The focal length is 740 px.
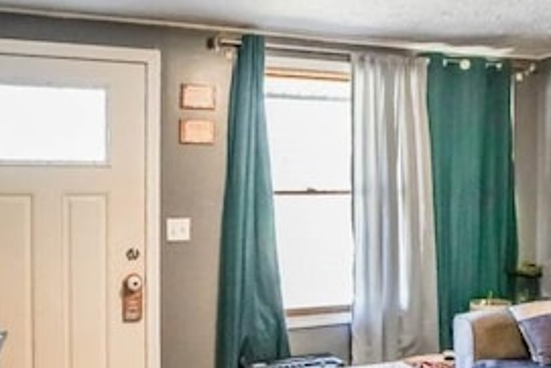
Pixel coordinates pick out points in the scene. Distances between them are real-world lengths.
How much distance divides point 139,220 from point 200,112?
0.64m

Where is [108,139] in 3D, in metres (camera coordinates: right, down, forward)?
(-0.80, -0.21, 3.91)

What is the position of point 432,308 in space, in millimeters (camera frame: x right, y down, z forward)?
(914, 727, 4208)

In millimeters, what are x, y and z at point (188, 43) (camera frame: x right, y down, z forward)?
(-422, -705, 4031)

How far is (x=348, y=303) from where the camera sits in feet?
13.9

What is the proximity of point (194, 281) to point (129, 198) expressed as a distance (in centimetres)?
53

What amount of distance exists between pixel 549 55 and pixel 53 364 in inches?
132

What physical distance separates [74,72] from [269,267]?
52.7 inches

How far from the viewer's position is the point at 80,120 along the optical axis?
3896 millimetres

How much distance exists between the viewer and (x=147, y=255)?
12.9 feet

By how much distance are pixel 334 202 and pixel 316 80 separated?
27.3 inches

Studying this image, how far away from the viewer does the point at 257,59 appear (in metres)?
4.02

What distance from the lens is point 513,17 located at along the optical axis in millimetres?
3597

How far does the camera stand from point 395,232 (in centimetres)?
417

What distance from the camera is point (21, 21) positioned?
12.7ft

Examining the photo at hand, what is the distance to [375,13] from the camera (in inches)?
143

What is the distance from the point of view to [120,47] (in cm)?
394

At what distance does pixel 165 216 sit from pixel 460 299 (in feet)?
5.79
